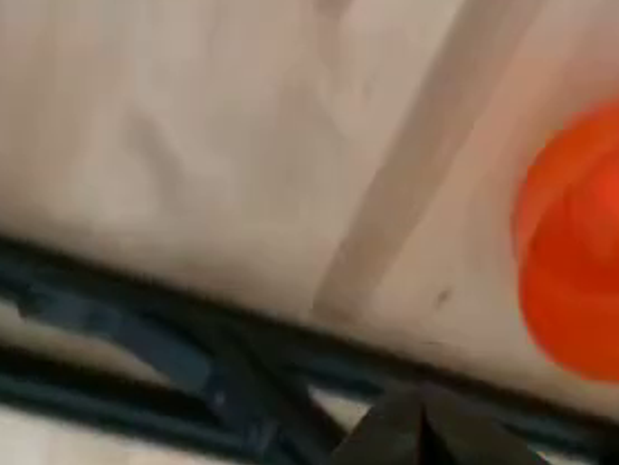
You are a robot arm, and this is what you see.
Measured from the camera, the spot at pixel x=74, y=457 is 33 centimeters away.
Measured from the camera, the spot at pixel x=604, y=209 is 30 centimeters away.
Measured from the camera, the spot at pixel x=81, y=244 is 29 centimeters away.
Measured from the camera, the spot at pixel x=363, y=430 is 8 centimeters away.
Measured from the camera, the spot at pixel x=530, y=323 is 28 centimeters away.
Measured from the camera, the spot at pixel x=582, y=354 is 29 centimeters away.
